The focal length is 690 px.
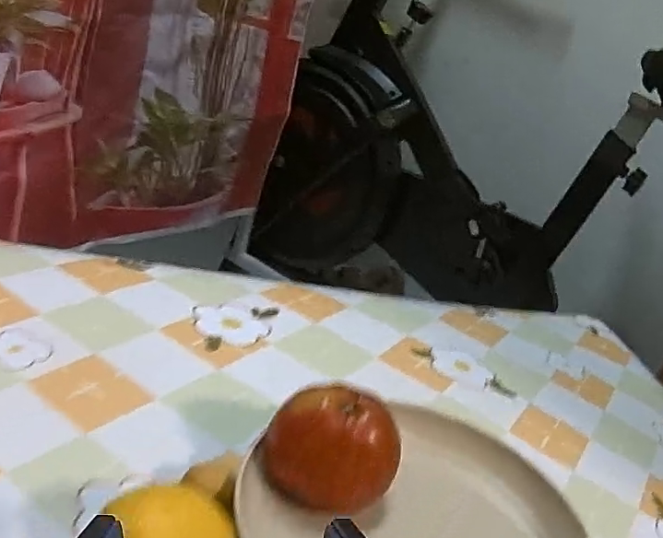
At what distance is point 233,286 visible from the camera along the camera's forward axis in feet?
1.758

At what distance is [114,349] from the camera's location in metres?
0.414

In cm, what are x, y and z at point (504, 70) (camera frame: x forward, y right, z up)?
(149.6, 40.1, 45.5)

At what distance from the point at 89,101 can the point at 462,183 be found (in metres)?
0.608

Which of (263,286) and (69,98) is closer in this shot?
(263,286)

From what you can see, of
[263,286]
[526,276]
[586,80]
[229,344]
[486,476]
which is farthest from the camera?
[586,80]

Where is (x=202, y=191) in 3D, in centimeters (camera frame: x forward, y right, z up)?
(129.9, -24.2, 15.1)

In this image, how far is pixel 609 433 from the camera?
49.6 cm

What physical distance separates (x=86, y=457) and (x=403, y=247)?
1.161 metres

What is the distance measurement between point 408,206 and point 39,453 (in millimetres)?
1176

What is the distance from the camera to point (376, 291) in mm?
1574

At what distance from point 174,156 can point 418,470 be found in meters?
0.936

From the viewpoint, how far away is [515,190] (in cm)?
152.3

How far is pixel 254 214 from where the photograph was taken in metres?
1.496

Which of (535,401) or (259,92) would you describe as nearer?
(535,401)

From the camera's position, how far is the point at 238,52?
1206 mm

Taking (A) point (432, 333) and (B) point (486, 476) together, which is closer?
(B) point (486, 476)

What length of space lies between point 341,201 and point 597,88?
0.617 meters

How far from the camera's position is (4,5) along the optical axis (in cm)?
78.9

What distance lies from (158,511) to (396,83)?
1234 millimetres

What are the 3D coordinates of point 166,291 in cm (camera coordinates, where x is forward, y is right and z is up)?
(50.0, -12.1, -1.6)

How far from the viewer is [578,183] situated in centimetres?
119.2

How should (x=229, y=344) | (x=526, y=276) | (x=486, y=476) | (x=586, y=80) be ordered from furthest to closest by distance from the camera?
(x=586, y=80) → (x=526, y=276) → (x=229, y=344) → (x=486, y=476)
